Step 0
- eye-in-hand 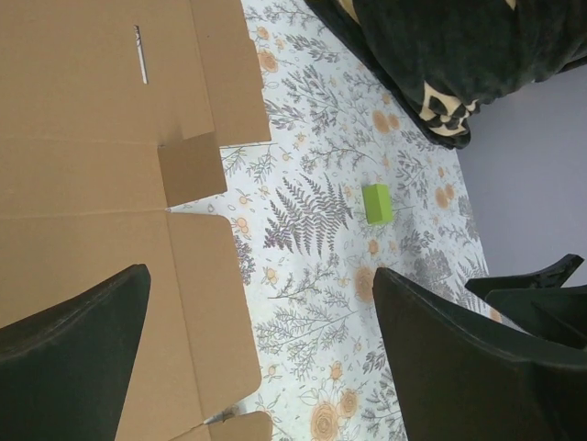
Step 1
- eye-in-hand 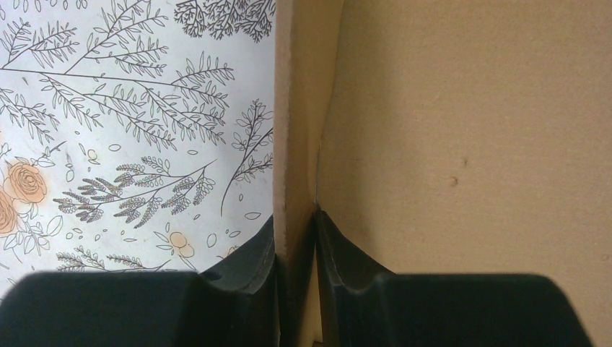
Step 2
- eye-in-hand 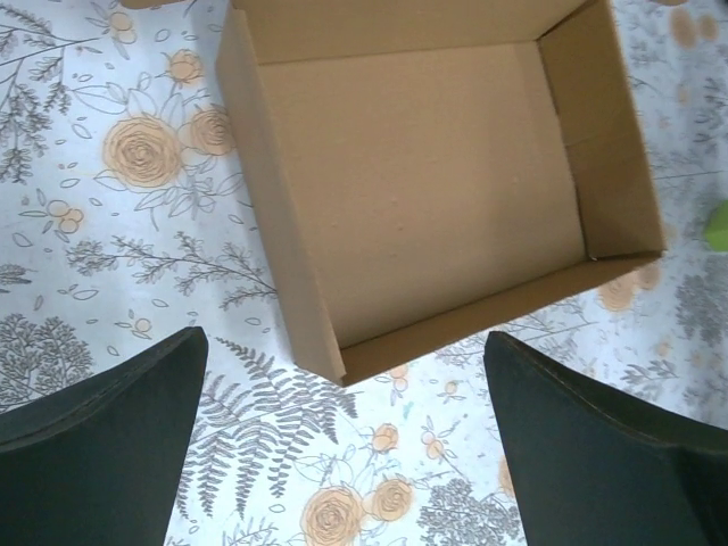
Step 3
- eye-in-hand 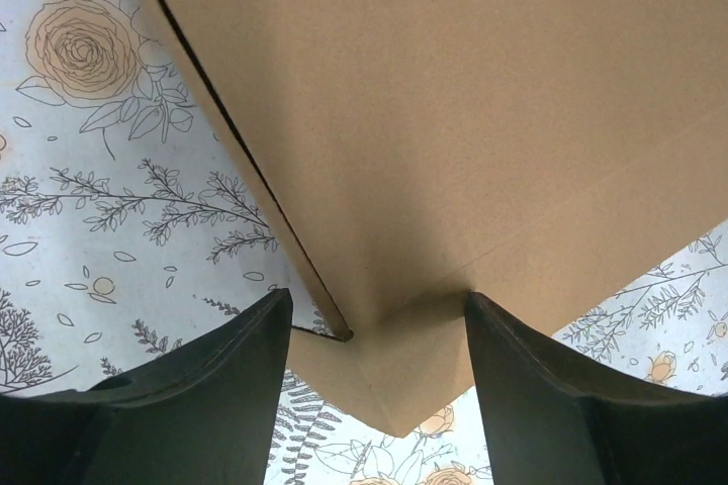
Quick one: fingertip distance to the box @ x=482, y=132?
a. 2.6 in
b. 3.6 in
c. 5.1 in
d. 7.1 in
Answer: a
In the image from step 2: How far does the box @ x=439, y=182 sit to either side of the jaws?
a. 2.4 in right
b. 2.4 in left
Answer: a
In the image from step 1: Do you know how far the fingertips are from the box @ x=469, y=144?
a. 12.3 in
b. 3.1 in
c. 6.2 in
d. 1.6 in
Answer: b
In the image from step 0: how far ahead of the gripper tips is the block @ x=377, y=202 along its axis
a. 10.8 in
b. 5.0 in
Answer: a
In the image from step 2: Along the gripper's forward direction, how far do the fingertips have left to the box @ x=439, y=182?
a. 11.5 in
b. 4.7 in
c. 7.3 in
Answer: c
